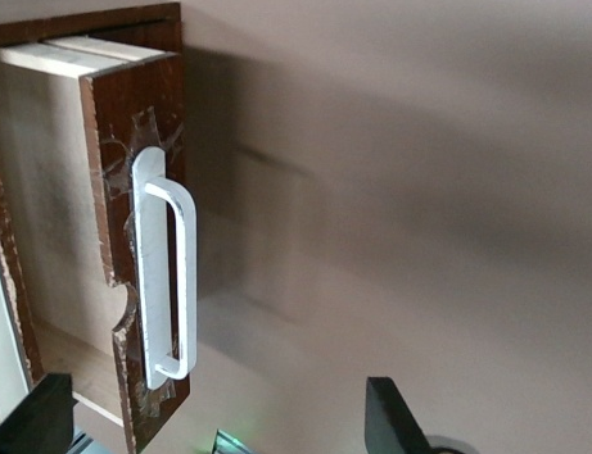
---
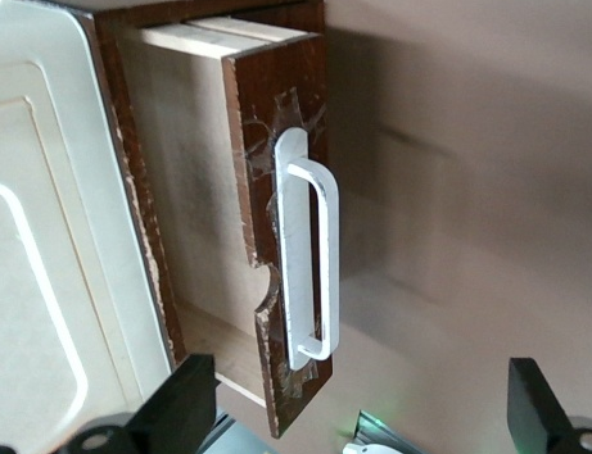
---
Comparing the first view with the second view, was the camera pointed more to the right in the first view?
yes
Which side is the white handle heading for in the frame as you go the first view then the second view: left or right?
right
